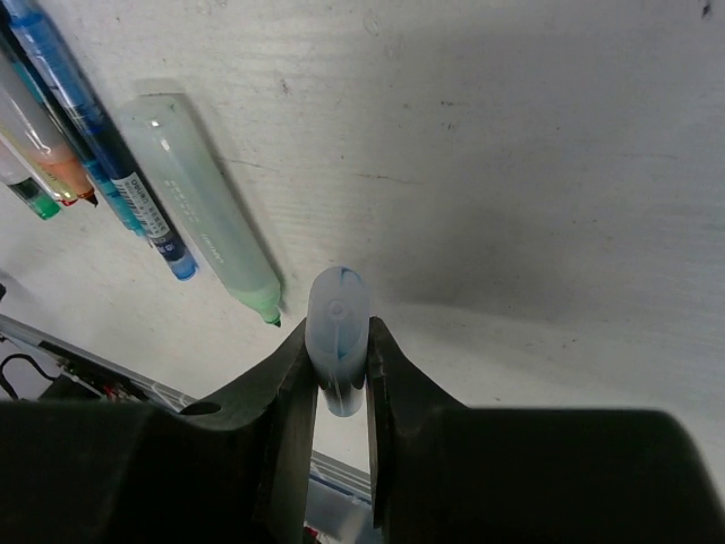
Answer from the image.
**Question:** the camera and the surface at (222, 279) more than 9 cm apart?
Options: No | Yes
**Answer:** Yes

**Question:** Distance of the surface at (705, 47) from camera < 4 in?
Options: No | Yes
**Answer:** Yes

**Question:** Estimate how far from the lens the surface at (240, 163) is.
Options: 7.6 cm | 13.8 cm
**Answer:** 13.8 cm

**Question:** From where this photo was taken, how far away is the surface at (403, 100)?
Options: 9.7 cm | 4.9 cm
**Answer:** 9.7 cm

